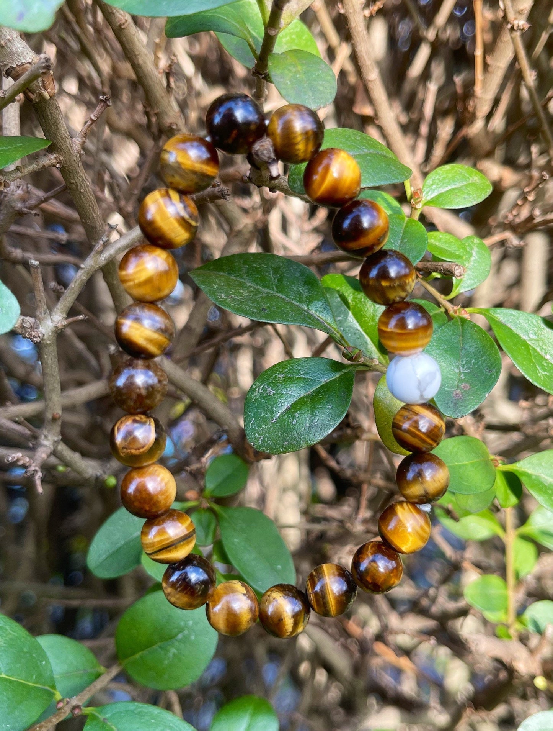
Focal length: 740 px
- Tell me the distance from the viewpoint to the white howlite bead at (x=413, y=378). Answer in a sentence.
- The white howlite bead at (x=413, y=378) has a depth from the camera of 4.1 in.
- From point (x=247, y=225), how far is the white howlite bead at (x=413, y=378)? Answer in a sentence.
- Measured in 3D, the distance from point (x=247, y=225) to the white howlite bead at (x=413, y=378) is 2.5 in.
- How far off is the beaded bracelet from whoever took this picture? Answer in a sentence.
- From where the picture was taken, the beaded bracelet is about 4.2 in away.
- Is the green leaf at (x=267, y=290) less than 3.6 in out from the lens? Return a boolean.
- false
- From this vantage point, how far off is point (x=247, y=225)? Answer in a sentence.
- The range from the camera to point (x=247, y=225) is 6.0 in.
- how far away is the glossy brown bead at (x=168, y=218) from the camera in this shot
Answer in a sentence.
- The glossy brown bead at (x=168, y=218) lies at roughly 4.1 in from the camera.
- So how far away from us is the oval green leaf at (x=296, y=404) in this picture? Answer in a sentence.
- The camera's distance to the oval green leaf at (x=296, y=404) comes out to 4.5 in.
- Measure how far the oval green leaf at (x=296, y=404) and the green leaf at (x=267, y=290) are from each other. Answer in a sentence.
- Between the oval green leaf at (x=296, y=404) and the green leaf at (x=267, y=290), the distance is 0.8 in.
